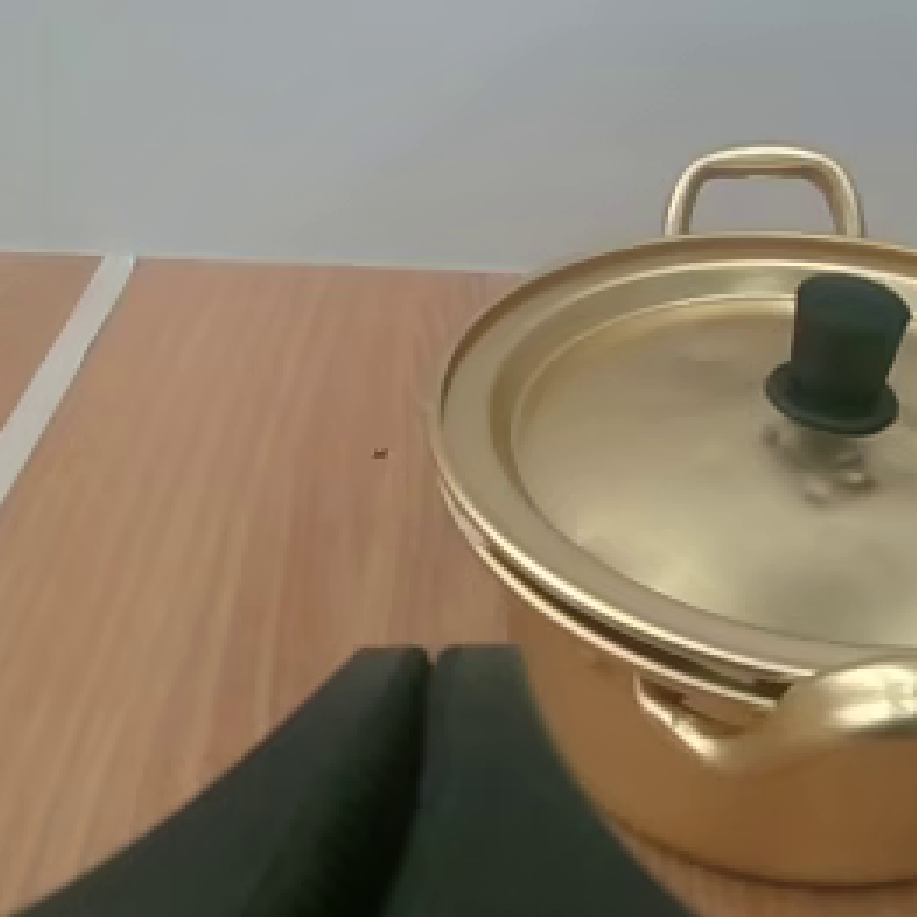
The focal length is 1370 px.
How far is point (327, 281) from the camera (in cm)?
49.0
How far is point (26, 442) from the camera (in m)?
0.396
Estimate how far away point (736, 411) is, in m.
0.285
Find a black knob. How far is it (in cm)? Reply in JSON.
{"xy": [831, 383], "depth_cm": 27.7}
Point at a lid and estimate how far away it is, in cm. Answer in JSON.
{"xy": [775, 453], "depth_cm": 27.4}
